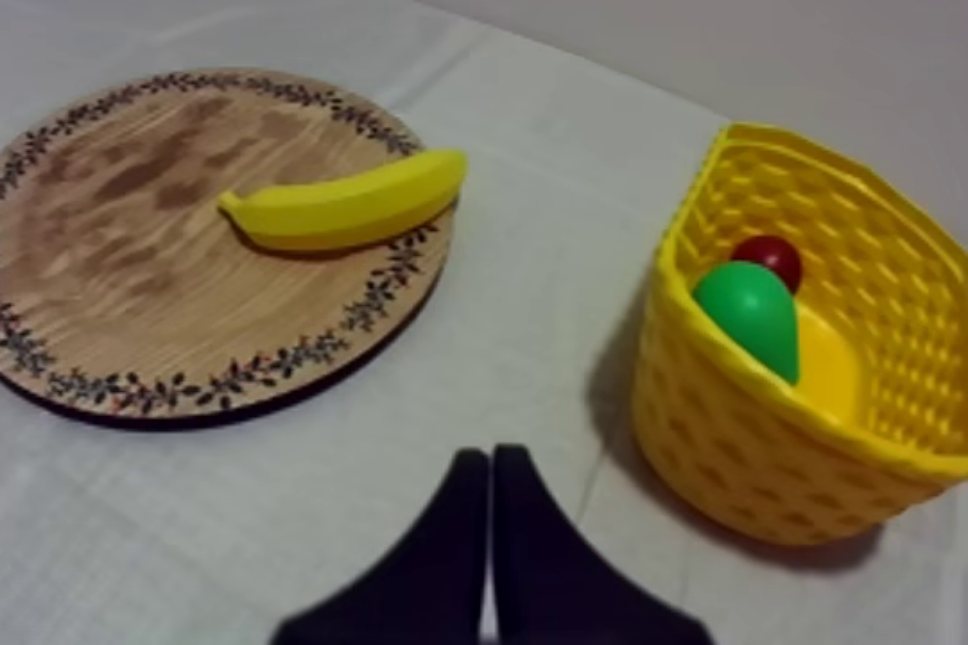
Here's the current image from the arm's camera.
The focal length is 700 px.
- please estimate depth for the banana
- 0.343 meters
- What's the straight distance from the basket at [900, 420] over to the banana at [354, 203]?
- 0.313 meters
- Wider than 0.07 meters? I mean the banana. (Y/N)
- N
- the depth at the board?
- 0.319 meters
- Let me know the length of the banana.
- 0.123 meters
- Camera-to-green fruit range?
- 0.338 meters
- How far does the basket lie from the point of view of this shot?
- 0.335 meters
